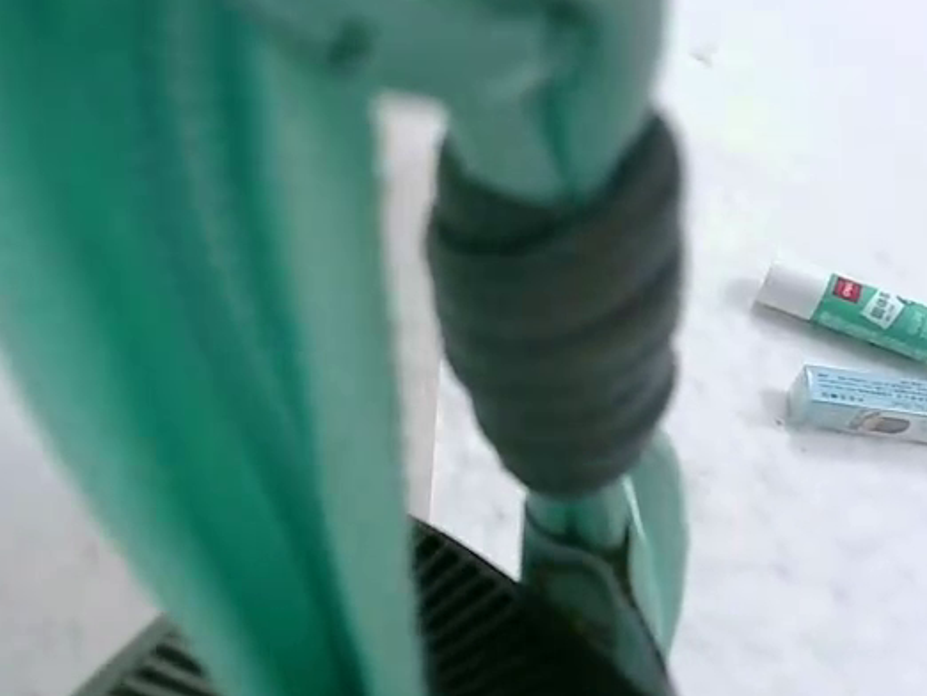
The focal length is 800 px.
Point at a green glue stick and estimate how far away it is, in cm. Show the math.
Position in the image: (919, 332)
Opposite edges: (865, 341), (885, 292)
Size in pixels = √((885 - 865)² + (341 - 292)²) = 53 px
Actual size ≈ 1.9 cm
Distance = focal length · actual size / size in pixels = 800 · 1.9 / 53 = 28.7 cm
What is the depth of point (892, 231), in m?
0.338
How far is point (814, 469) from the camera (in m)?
0.271
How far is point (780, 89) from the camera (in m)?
0.399
